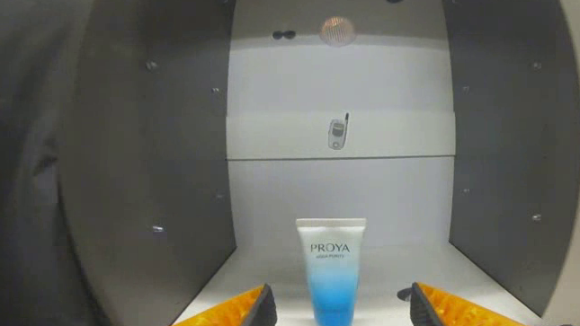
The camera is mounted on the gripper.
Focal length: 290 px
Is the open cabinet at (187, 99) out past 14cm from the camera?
yep
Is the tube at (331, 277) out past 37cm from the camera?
nope
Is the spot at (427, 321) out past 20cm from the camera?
nope
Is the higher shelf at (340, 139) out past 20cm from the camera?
yep
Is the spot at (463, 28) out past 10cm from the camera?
yep
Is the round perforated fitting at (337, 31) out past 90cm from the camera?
nope
